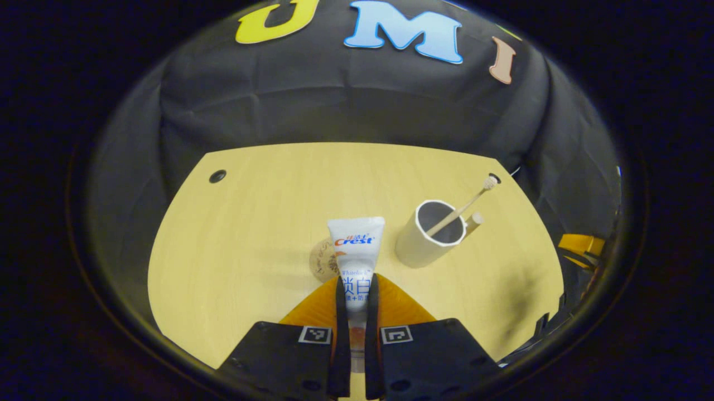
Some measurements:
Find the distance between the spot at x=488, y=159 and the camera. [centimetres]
63.1
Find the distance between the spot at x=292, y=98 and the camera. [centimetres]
48.4
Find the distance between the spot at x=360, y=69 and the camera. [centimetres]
41.3
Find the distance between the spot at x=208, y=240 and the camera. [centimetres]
26.6
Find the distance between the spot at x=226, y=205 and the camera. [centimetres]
33.1
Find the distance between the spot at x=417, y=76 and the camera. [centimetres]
41.5
